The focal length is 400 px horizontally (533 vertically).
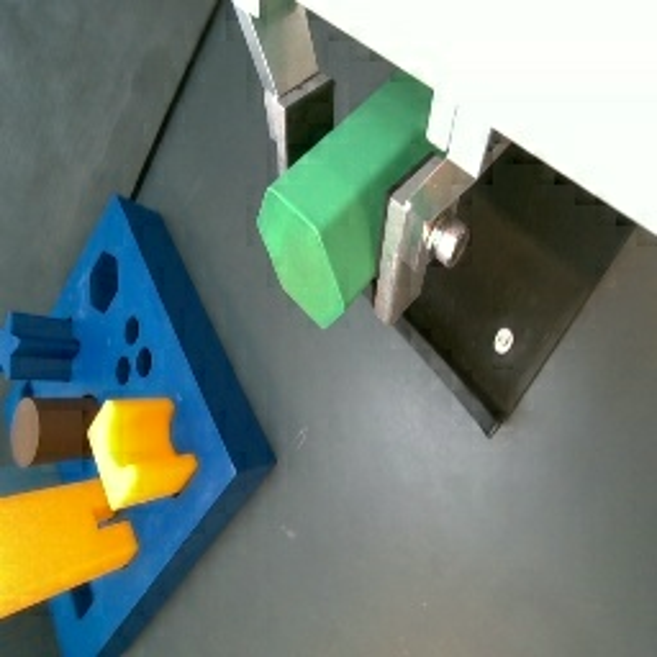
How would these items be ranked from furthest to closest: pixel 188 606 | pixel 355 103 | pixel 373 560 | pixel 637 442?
pixel 188 606, pixel 355 103, pixel 373 560, pixel 637 442

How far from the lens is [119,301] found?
0.34m

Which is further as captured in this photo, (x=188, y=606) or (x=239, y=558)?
(x=188, y=606)

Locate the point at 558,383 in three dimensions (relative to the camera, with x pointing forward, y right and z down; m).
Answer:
(0.230, 0.137, 0.023)

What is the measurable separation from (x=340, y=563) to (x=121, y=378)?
215 mm

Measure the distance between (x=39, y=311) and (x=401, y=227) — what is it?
0.46 metres

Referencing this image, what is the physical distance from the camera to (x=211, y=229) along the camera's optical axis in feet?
1.21

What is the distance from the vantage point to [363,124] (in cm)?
13.9

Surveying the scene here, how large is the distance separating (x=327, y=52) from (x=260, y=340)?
0.601 ft

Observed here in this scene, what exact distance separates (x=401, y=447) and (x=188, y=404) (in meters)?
0.16

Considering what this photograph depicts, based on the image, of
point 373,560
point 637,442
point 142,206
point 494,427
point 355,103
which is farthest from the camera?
point 142,206

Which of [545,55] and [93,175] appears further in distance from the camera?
[93,175]

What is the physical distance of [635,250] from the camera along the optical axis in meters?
0.22

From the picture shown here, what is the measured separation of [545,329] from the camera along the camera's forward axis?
0.753 feet

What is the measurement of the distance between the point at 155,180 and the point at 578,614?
0.43 meters

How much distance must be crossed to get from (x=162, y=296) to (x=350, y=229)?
0.24 meters

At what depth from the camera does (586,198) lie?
0.20 m

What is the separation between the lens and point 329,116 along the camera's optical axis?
149 millimetres

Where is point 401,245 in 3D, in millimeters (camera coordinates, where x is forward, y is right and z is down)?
(117, 23, -19)

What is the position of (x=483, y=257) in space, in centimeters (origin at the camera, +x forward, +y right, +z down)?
(24.8, 10.1, -3.4)

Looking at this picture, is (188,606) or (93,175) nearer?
(188,606)

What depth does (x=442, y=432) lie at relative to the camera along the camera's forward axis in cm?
25.9

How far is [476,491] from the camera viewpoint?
9.72 inches
